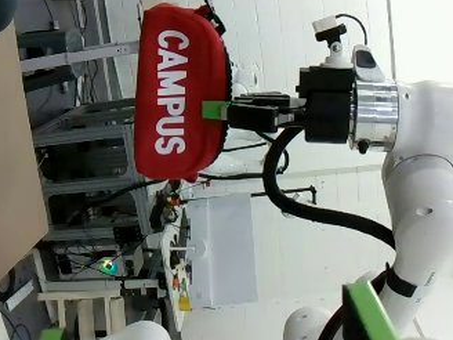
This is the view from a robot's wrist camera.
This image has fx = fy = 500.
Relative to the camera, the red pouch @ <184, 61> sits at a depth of 56.8 cm.
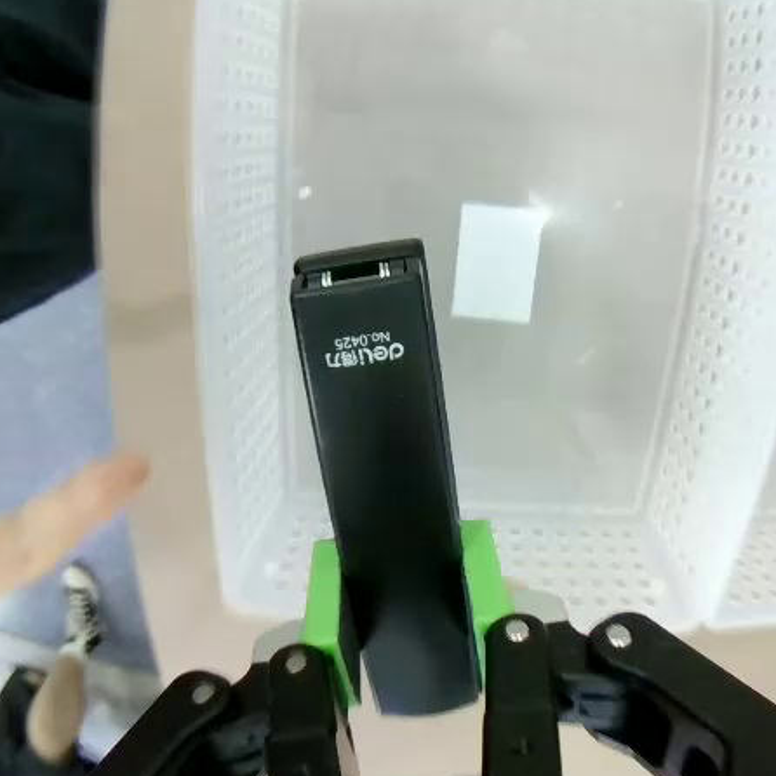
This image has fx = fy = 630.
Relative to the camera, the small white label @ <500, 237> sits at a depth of 26.3 cm.
